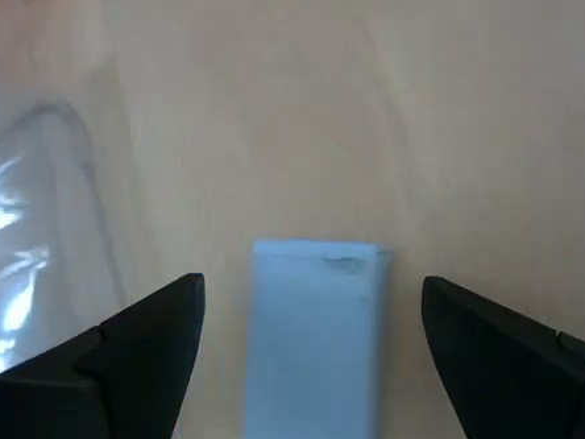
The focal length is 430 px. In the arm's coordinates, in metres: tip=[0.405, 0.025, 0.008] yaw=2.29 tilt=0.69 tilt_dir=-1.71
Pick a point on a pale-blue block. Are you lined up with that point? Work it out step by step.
Pale-blue block: pixel (316, 336)
Spot straight below the gripper: (310, 293)
Gap right in the image ≈ 0.001 m
Gap up in the image ≈ -0.011 m
Image right, in the arm's axes = (cos(yaw), sin(yaw)) = (cos(2.29), sin(2.29)) = (-0.659, 0.752)
Image up, in the arm's axes = (-sin(yaw), cos(yaw)) = (-0.752, -0.659)
Move = gap right × image right + gap up × image up = 0.001 × (-0.659, 0.752) + (-0.011) × (-0.752, -0.659) = (0.008, 0.008) m
Target = tip + move = (0.405, 0.025) + (0.008, 0.008) = (0.413, 0.033) m
Length of the move = √(0.008² + 0.008²) = 0.011 m
Lined up (within 0.02 m)? 0.011 < 0.02, so yes
